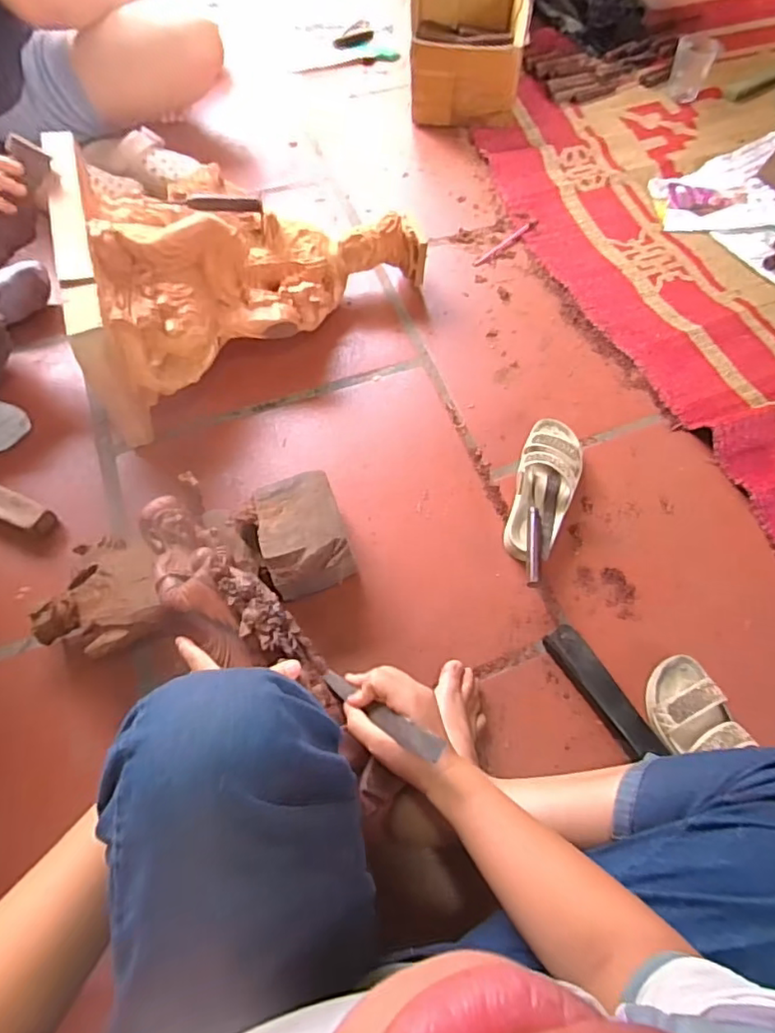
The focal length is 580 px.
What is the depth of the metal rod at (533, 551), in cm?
79.8
